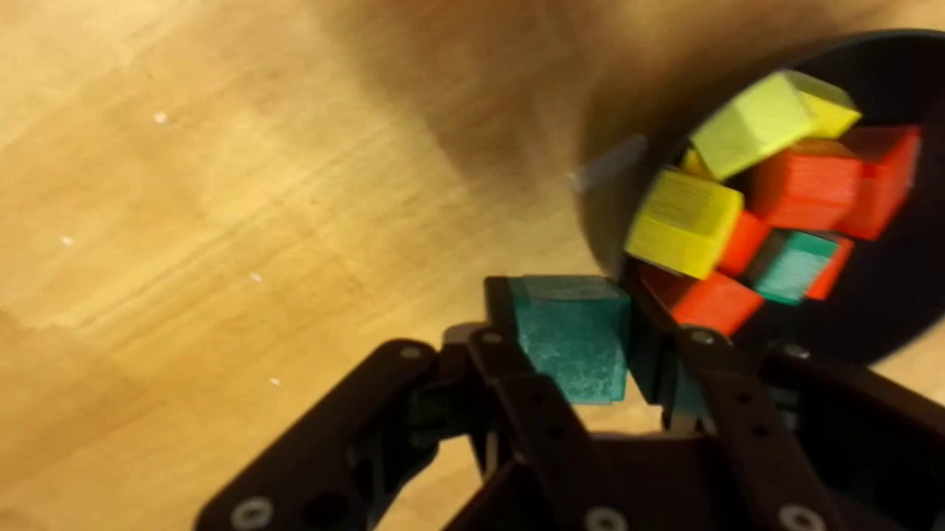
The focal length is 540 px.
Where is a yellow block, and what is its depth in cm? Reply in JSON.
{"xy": [684, 225], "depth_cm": 22.3}
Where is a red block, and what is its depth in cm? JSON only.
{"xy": [808, 185], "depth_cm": 22.1}
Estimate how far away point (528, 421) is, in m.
0.090
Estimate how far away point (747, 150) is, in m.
0.216
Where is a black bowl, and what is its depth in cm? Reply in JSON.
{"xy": [897, 81], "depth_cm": 21.2}
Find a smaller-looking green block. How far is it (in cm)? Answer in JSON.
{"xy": [798, 268], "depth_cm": 24.4}
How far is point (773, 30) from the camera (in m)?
0.242
